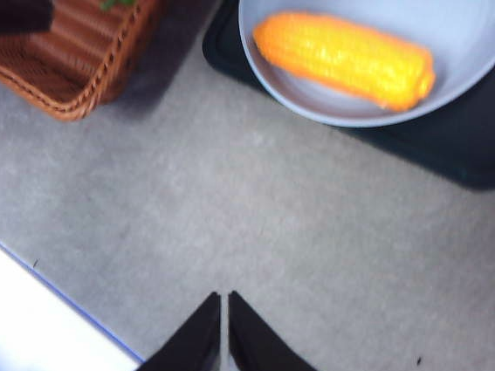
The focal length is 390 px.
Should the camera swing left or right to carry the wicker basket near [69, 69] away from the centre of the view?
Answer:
right
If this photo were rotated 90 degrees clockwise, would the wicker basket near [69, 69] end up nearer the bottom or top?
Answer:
top
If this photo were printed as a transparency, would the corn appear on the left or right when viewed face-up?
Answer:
right
